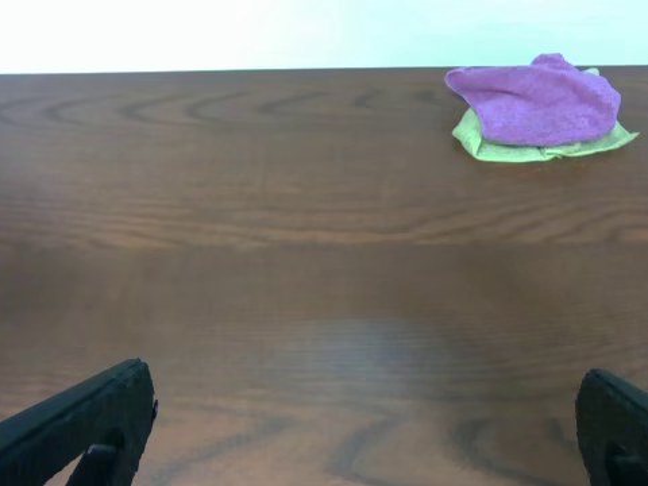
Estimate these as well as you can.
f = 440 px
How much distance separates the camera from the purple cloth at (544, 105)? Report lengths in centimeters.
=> 54.4 centimetres
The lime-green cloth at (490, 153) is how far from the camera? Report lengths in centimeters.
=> 54.2 centimetres
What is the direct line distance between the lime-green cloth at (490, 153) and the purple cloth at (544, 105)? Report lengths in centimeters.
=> 9.1 centimetres
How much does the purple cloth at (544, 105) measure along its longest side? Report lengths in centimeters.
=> 16.8 centimetres
